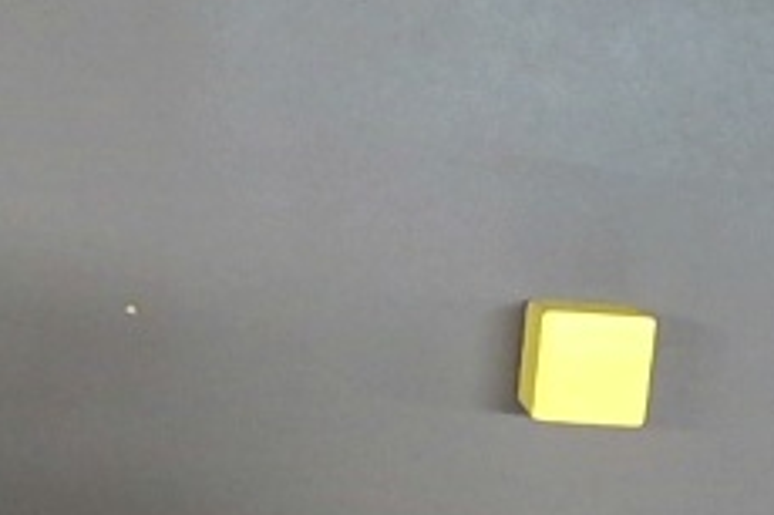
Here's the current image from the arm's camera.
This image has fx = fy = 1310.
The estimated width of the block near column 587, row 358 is six centimetres.
